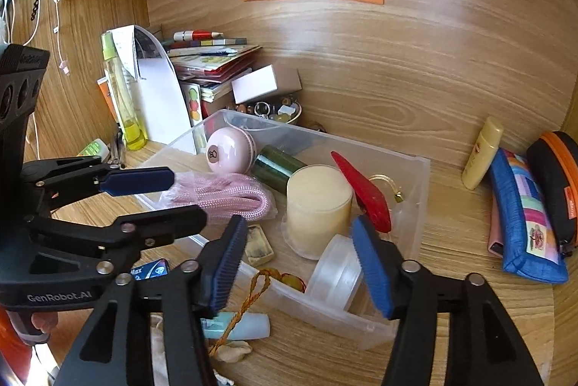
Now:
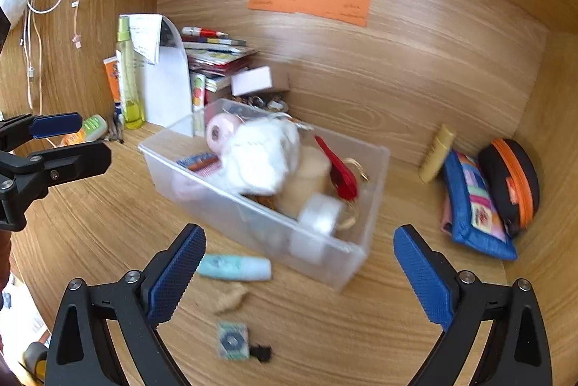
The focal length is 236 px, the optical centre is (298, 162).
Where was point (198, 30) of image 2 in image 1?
[191, 33]
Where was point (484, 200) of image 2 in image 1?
[539, 215]
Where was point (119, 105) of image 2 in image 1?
[119, 125]
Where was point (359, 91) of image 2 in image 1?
[385, 83]
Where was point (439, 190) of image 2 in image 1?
[484, 197]
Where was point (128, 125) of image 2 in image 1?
[129, 146]
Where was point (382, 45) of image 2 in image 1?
[406, 24]
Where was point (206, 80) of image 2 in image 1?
[201, 90]
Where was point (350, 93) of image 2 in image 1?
[375, 86]
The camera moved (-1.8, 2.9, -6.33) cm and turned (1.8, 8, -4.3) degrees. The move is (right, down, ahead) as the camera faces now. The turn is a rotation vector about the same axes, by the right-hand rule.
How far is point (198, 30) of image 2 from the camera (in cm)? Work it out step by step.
Same point in image 1: (191, 33)
Lens distortion: too large to triangulate
Depth by eye ≈ 36.0 cm
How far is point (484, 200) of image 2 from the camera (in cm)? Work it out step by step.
Same point in image 1: (539, 215)
Lens distortion: too large to triangulate
Depth by eye ≈ 23.8 cm
